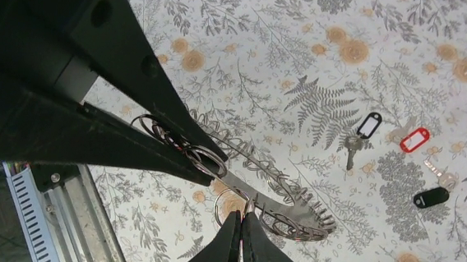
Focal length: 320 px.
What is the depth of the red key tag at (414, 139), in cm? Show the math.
True size ≈ 4.8 cm
Edge pixels: (402, 149), (428, 130)
Apparent size = sqrt((428 - 402)^2 + (149 - 130)^2) = 32 px
Depth = focal length * true size / apparent size = 320 * 4.8 / 32 = 48.0 cm
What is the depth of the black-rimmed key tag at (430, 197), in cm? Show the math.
True size ≈ 4.9 cm
Edge pixels: (414, 203), (448, 192)
Apparent size = sqrt((448 - 414)^2 + (203 - 192)^2) = 36 px
Depth = focal length * true size / apparent size = 320 * 4.9 / 36 = 43.6 cm
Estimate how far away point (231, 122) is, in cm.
51.0
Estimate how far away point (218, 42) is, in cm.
54.7
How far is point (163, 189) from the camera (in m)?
0.498
